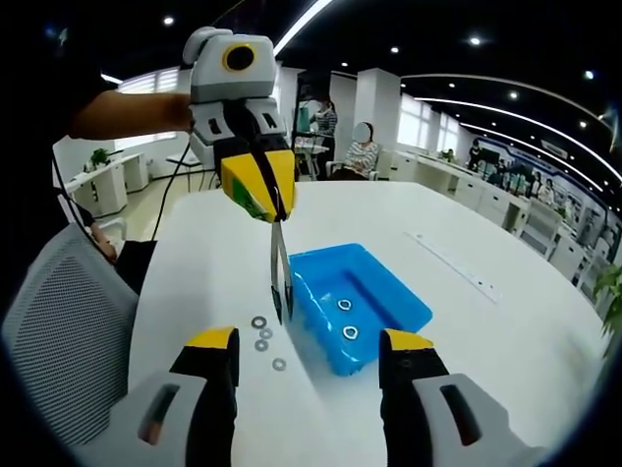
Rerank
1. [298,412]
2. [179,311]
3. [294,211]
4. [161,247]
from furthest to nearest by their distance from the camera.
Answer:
[294,211], [161,247], [179,311], [298,412]

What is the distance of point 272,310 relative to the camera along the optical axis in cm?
25.7

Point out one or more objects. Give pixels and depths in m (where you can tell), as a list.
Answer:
- washers [265, 345]: 0.209 m
- tweezers [275, 262]
- container [380, 290]: 0.274 m
- grey mesh chair [65, 322]

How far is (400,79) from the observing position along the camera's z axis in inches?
126.97

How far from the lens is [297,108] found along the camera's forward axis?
1701 mm

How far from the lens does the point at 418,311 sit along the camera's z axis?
21.2 cm

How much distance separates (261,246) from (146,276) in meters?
0.229

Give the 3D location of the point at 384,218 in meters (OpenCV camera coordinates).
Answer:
(0.207, -0.042, 0.557)

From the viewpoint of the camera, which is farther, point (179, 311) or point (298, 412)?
point (179, 311)

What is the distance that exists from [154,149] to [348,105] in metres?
4.283

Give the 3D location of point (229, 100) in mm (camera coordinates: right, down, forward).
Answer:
(-72, -118, 147)

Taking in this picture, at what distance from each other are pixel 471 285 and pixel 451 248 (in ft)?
0.489

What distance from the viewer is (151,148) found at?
3.072m

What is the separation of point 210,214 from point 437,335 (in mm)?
548

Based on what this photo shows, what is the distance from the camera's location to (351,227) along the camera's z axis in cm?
49.0

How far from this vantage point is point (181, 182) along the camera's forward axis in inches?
125.61

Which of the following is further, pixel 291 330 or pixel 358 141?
pixel 358 141

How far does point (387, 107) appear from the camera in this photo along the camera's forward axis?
350.0 cm
